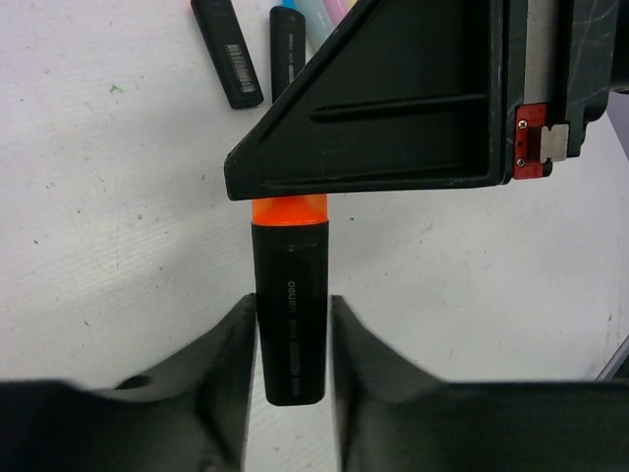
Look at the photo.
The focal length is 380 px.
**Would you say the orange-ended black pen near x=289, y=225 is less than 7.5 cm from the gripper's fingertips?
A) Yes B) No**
A) Yes

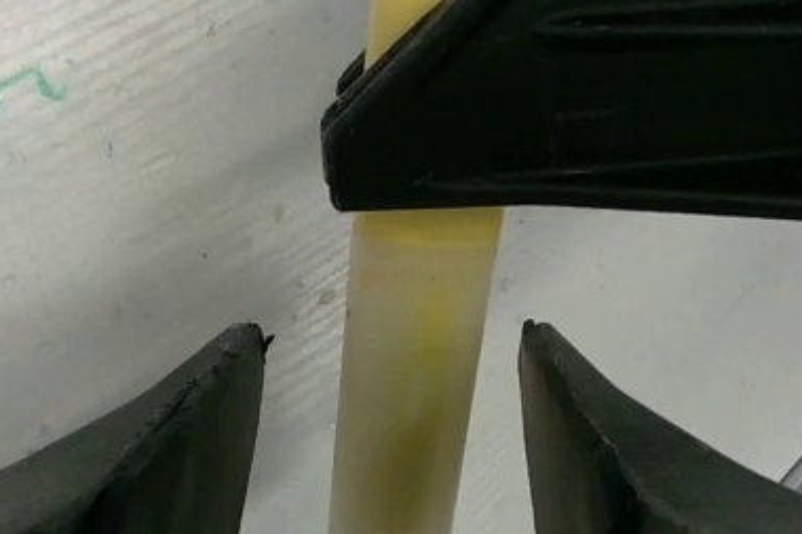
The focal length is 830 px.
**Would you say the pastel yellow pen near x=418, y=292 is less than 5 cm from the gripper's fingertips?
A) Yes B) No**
A) Yes

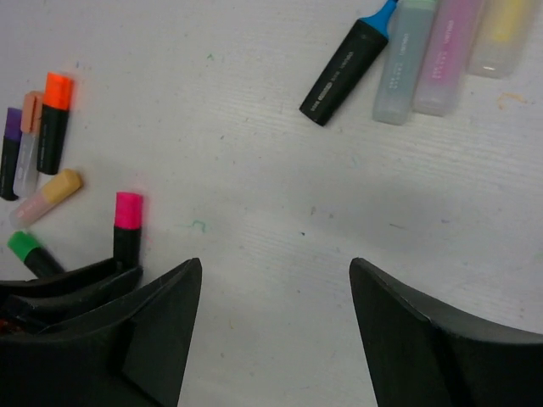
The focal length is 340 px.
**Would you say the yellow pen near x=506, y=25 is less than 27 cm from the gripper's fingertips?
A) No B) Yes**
B) Yes

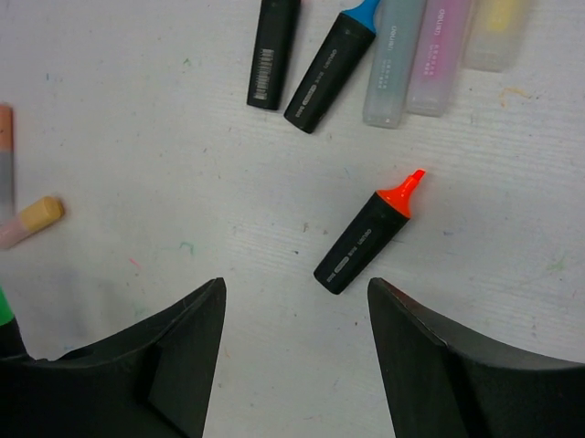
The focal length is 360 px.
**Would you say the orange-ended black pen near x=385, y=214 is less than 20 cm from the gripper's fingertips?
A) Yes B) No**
A) Yes

